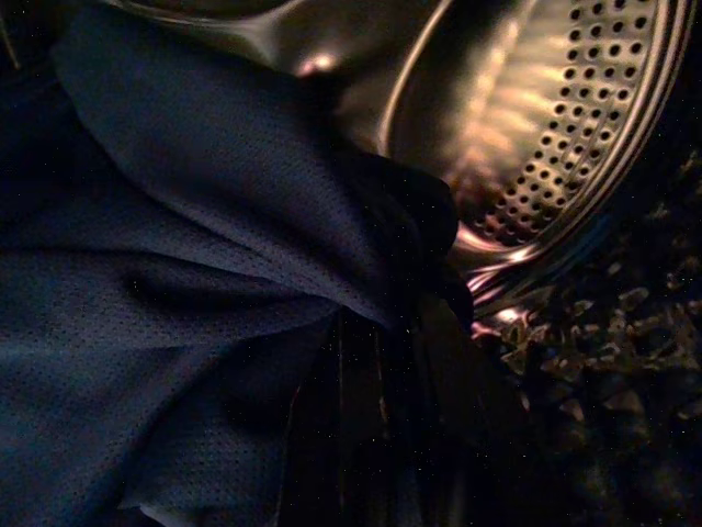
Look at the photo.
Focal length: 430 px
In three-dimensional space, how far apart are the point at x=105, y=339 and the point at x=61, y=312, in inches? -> Roughly 0.5 inches.
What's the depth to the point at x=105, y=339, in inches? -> Roughly 3.7 inches.
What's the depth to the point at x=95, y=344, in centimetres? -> Roughly 9.5 centimetres.
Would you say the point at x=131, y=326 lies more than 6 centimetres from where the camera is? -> Yep.
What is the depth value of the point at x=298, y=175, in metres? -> Roughly 0.101 metres.
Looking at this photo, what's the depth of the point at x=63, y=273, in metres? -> Roughly 0.098 metres.
